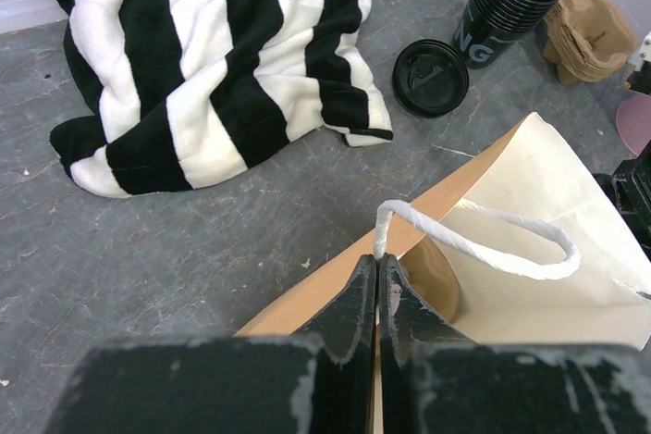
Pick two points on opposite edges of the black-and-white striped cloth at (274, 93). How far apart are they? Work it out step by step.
Actual span: about 30.2 cm
Endpoints: (81, 93), (380, 93)
Span in the image = 380 - 81 = 299 px
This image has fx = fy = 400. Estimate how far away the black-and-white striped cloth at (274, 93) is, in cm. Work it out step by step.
Depth = focal length * actual span / span in the image = 400 * 30.2 / 299 = 40.4 cm
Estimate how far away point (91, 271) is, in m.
0.368
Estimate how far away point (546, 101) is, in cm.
56.0
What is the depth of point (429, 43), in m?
0.484
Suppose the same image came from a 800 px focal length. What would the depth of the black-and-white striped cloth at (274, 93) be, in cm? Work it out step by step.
Depth = focal length * actual span / span in the image = 800 * 30.2 / 299 = 80.8 cm
